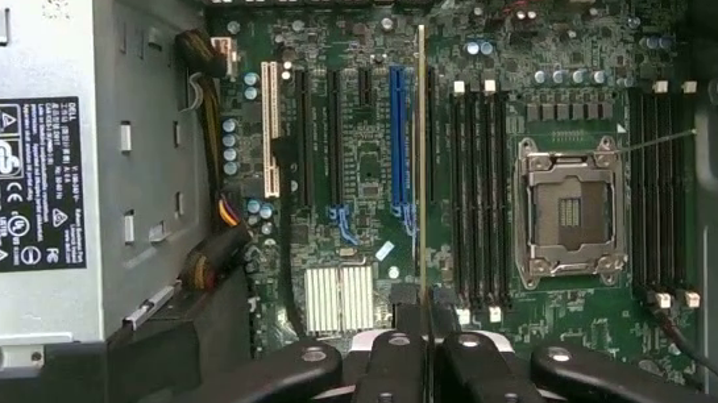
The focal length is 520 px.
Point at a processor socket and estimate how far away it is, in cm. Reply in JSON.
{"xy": [571, 192], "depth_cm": 35.2}
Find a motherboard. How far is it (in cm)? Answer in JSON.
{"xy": [532, 120], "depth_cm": 35.2}
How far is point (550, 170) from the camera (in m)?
0.350
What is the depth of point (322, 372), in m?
0.095
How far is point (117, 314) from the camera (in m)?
0.205
